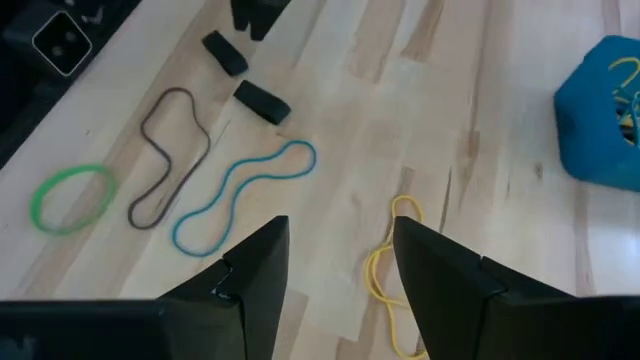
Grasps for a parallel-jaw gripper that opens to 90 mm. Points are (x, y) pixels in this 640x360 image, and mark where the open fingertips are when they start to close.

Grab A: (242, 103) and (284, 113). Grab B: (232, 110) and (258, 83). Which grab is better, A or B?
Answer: B

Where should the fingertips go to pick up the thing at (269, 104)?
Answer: [[246, 121], [275, 92]]

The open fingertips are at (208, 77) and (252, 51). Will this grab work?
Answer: Yes

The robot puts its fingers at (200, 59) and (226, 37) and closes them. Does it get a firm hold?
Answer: Yes

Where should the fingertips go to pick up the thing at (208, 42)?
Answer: [[207, 68], [241, 48]]

